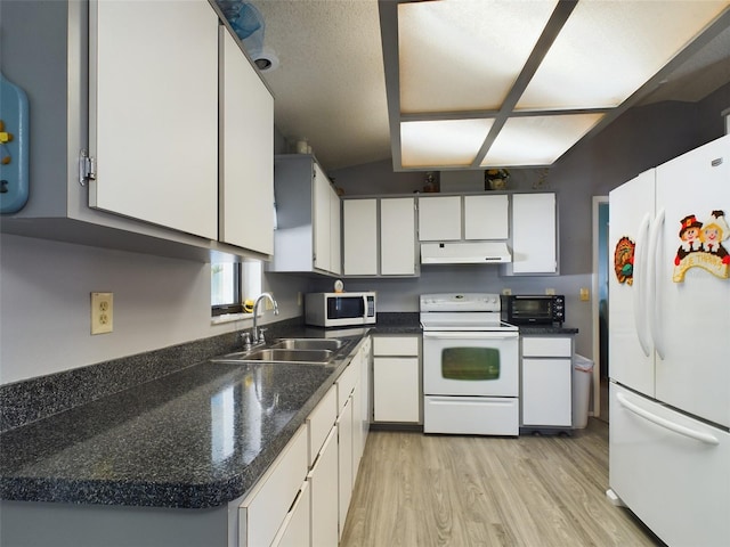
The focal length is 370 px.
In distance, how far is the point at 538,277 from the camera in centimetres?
351

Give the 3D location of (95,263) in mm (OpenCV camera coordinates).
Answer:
(-780, -28, 1061)

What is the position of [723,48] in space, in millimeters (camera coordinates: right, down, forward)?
(2423, -1521, 2477)

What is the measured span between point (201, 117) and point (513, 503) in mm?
2365

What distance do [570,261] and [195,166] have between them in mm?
3469

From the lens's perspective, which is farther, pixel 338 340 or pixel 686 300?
pixel 338 340

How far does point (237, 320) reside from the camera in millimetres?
2012

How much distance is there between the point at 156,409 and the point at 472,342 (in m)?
2.44

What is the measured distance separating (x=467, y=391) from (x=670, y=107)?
326cm

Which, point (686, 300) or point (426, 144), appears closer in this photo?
point (686, 300)

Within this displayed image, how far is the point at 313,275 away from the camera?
3.04 meters

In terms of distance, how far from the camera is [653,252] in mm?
1602

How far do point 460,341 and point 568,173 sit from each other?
1987mm

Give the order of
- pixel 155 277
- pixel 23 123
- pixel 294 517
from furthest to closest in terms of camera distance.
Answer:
pixel 155 277, pixel 294 517, pixel 23 123

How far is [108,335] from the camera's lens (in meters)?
1.11

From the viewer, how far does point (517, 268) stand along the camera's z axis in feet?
10.6

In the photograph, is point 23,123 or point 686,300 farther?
point 686,300

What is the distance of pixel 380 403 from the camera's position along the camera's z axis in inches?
120

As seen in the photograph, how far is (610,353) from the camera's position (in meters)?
2.03

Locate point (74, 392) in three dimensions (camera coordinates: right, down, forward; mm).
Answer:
(-770, 316, 972)

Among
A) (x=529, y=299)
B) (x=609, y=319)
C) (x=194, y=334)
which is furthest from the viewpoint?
(x=529, y=299)

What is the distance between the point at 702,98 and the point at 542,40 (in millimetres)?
3192

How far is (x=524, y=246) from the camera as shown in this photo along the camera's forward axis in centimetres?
323
